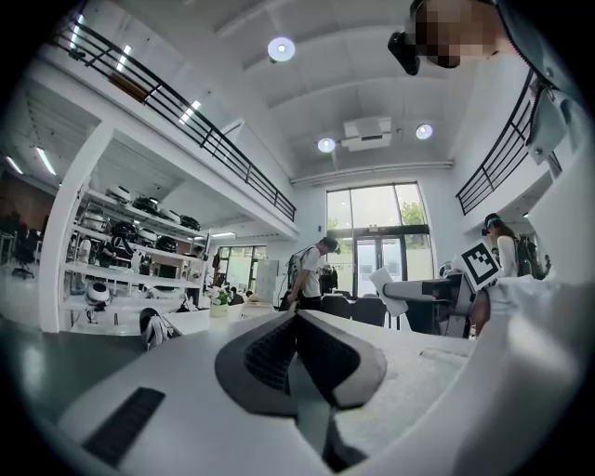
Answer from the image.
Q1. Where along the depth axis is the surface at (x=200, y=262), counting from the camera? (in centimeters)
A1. 210.9cm

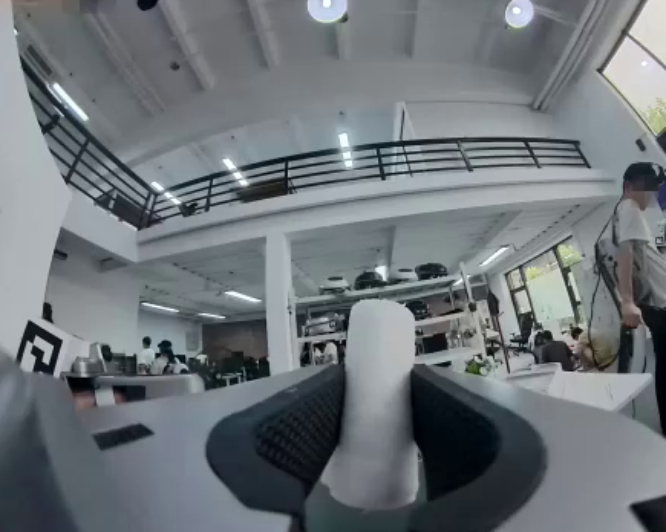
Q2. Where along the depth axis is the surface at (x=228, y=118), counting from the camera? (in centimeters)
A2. 386.0cm

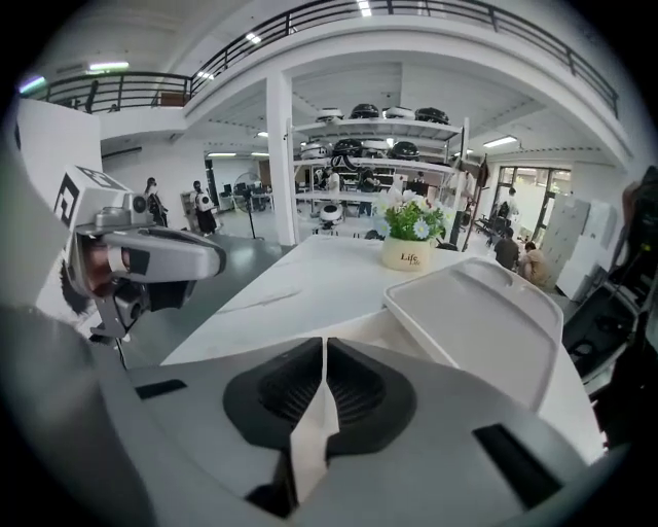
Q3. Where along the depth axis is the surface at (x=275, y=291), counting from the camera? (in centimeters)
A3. 30.9cm

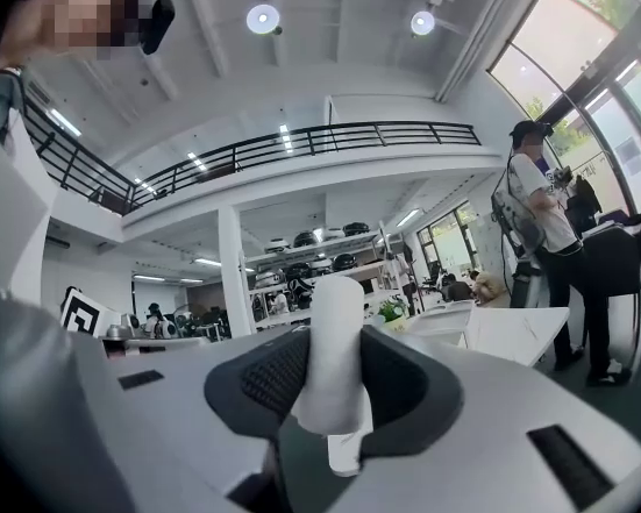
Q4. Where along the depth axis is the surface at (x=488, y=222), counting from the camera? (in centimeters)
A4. 282.3cm

